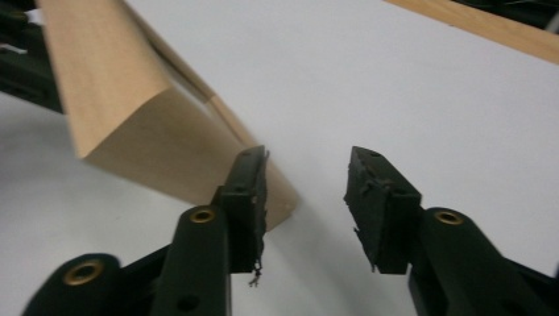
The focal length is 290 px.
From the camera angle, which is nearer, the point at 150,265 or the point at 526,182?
the point at 150,265

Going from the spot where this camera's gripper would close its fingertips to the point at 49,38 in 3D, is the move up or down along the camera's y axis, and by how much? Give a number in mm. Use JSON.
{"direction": "up", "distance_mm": 53}

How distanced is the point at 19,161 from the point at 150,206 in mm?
123

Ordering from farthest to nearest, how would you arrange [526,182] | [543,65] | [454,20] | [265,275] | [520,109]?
1. [454,20]
2. [543,65]
3. [520,109]
4. [526,182]
5. [265,275]

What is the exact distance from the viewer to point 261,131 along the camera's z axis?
0.741 feet

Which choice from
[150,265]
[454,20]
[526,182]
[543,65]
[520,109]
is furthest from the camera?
[454,20]

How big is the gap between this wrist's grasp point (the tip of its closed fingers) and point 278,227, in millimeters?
74

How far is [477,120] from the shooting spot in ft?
0.722

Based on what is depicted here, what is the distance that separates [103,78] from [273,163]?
0.429 feet

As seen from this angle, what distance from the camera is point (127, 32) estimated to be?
0.098 m

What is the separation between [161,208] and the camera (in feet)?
0.617

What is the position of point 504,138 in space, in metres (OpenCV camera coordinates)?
(0.165, -0.014, 0.208)

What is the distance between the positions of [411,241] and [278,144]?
15.0 centimetres

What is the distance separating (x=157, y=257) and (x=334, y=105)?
199 millimetres

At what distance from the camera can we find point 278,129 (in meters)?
0.225

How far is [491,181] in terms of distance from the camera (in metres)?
0.187

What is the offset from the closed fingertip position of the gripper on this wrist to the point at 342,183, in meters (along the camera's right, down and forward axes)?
(0.033, 0.011, 0.080)

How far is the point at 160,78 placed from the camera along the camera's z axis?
3.25 inches

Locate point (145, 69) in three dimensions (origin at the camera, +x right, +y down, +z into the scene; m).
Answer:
(-0.039, -0.026, 0.084)

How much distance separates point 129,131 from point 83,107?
2.0cm

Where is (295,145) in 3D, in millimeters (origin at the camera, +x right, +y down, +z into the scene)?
(13, -9, 215)

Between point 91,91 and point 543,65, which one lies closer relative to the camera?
point 91,91

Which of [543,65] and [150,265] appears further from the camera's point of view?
[543,65]

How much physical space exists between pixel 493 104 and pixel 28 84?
31.1cm

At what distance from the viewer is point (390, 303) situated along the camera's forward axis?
0.147 metres

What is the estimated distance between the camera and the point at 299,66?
0.274 metres

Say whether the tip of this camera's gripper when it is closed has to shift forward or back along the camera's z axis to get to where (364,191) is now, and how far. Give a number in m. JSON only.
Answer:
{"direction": "back", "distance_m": 0.026}
